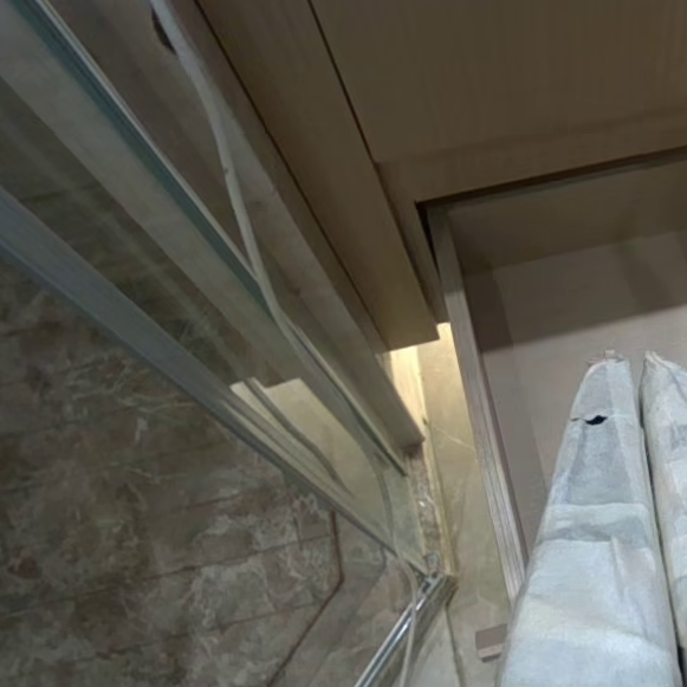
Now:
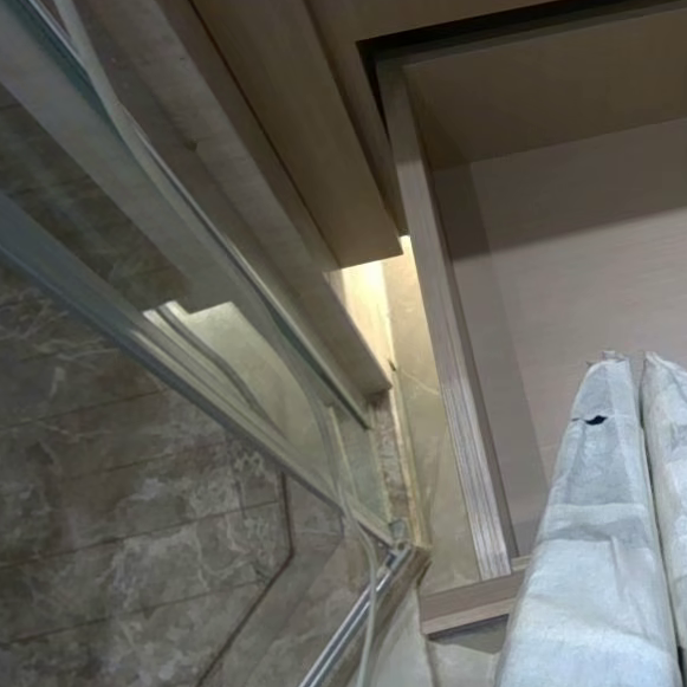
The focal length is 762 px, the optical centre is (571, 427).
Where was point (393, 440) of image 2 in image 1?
[426, 485]
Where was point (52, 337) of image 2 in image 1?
[133, 392]
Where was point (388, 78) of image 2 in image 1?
[436, 223]
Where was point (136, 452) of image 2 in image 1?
[208, 492]
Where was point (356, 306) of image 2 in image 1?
[398, 376]
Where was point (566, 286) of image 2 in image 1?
[573, 373]
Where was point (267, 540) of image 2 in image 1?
[321, 569]
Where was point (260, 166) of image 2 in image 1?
[342, 295]
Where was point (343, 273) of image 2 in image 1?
[391, 354]
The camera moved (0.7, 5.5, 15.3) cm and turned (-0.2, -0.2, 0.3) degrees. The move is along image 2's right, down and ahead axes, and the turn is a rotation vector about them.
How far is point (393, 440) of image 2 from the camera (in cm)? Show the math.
In image 1: (426, 485)
Lens distortion: small
With the camera's turn undone = (426, 485) rotated by (0.2, 0.2, -0.3) degrees = (429, 483)
Parallax in y = 483 - 440 = 43 px
Pixels from centre = 483 - 427 = 56 px
Depth = (focal length * move down - pixels from centre * move ahead) / parallax = (762 * 5.5 - 56 * 15.3) / 43 = (4191 - 856.8) / 43 = 3334.2 / 43 = 77.5 cm
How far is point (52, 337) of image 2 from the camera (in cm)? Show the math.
In image 1: (133, 392)
Lens distortion: small
With the camera's turn undone = (133, 392) rotated by (0.2, 0.2, -0.3) degrees = (136, 392)
Parallax in x = 136 - 52 = 84 px
Pixels from centre = 136 - 571 = -435 px
Depth = (focal length * move right - pixels from centre * move ahead) / parallax = (762 * 0.7 - (-435) * 15.3) / 84 = (533.4 - (-6655.5)) / 84 = 7188.9 / 84 = 85.6 cm
